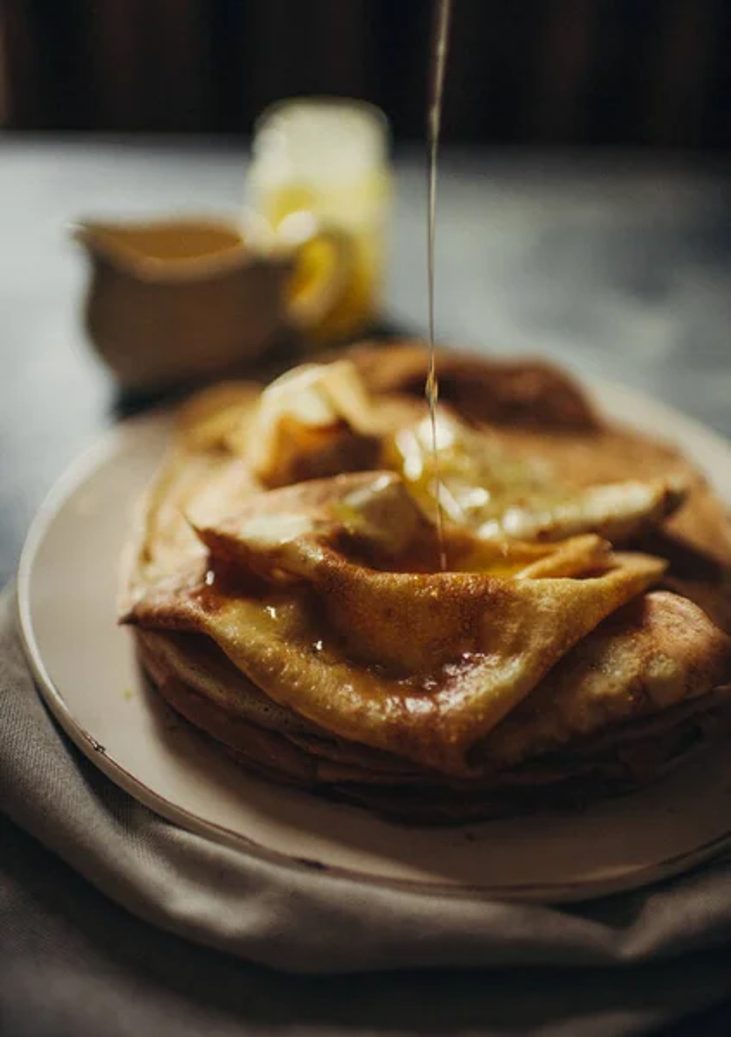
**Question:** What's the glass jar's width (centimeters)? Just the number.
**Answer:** 6.2

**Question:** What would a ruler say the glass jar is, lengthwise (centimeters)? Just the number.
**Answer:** 10.8

